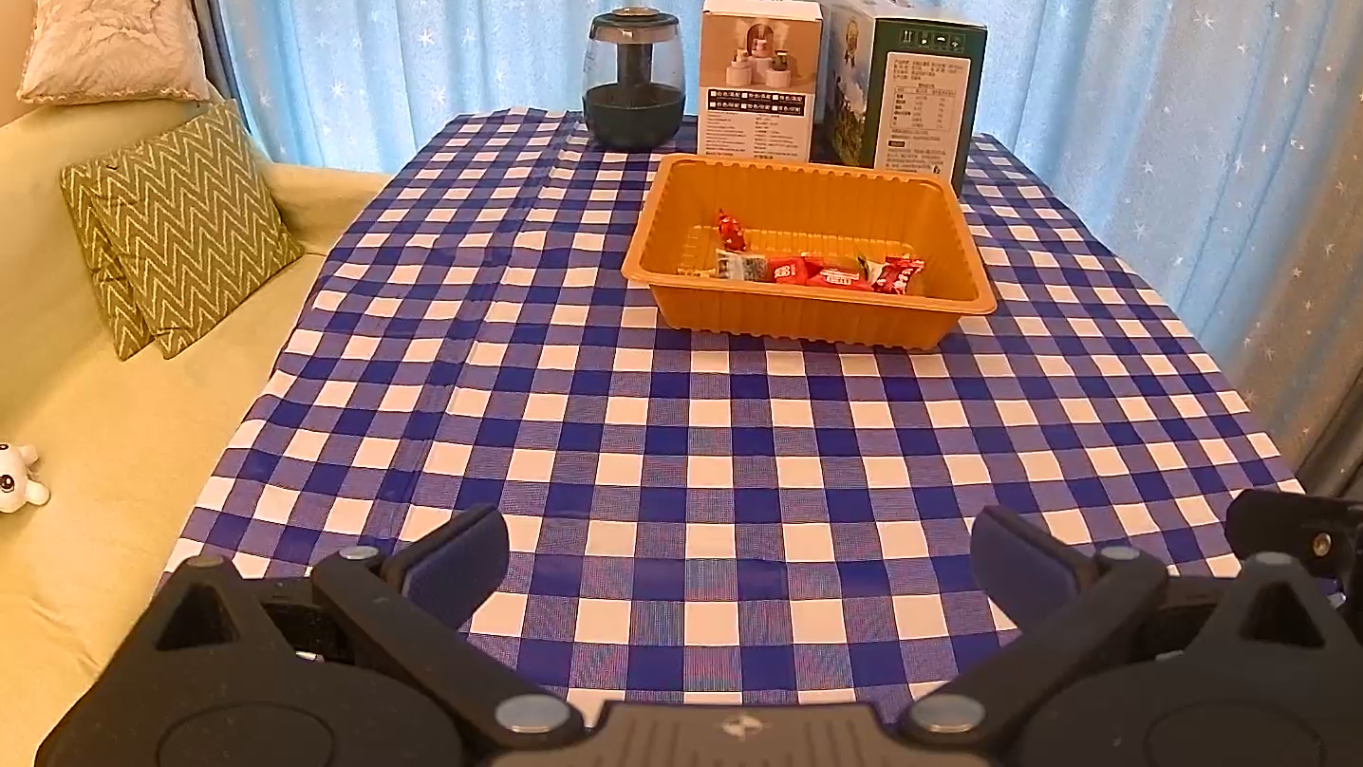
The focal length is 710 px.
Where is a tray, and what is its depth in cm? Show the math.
Position in the image: (663, 233)
Edge pixels: (633, 234), (983, 270)
Span in the image = sqrt((983 - 633)^2 + (270 - 234)^2) = 352 px
True span ≈ 27.8 cm
Distance = focal length * true span / span in the image = 710 * 27.8 / 352 = 56.1 cm
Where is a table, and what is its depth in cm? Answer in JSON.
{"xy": [759, 458], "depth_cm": 45.3}
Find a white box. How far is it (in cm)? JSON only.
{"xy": [759, 70], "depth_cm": 76.6}
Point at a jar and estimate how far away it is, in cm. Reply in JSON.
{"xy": [633, 81], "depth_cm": 83.5}
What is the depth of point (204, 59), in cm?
114.5
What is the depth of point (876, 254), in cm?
66.4
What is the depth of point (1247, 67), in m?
0.832
